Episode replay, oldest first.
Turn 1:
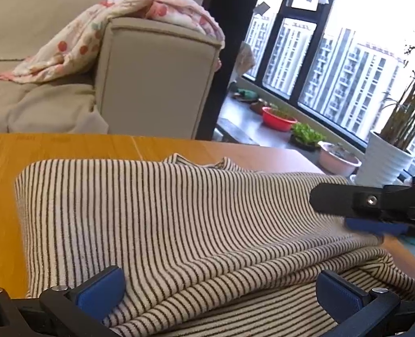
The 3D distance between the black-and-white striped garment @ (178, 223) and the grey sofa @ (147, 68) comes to 48.2 centimetres.
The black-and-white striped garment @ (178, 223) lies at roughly 16.9 centimetres from the camera.
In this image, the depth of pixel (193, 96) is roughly 64.9 centimetres.
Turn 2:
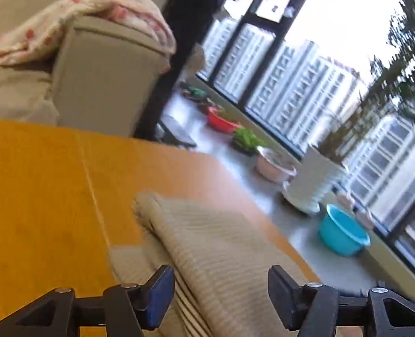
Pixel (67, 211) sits 26.5 centimetres from the camera.
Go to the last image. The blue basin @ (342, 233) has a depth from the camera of 164.7 centimetres.
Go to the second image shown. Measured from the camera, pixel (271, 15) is 277.8 centimetres away.
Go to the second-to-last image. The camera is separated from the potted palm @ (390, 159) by 153.3 centimetres.
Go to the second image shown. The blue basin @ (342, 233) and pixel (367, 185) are 55.6 centimetres apart.
